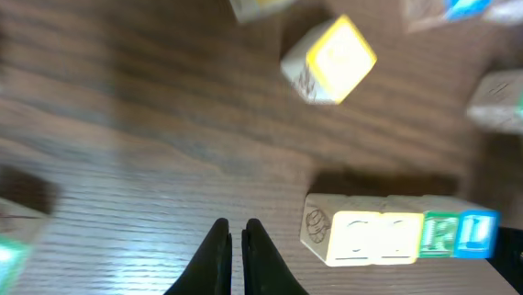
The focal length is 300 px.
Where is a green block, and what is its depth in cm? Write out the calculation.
Location: (440, 221)
Edge pixels: (436, 256), (443, 211)
Apparent span = sqrt((443 - 436)^2 + (256 - 211)^2) = 46 px
Physical span: about 2.7 cm
Depth = focal length * physical span / apparent span = 300 * 2.7 / 46 = 17.6 cm
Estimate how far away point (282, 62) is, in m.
0.17
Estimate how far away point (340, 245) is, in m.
0.15
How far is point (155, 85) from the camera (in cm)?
15.0
